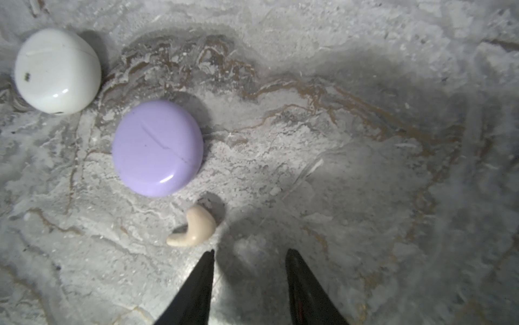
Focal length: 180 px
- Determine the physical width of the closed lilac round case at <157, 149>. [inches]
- 1.9 inches
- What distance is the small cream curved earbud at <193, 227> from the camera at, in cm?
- 10.0 centimeters
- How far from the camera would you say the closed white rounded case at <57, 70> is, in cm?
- 10.5 centimeters
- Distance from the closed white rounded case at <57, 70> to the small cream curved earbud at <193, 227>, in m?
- 0.116 meters
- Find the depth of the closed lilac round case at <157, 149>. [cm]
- 9.3 centimeters
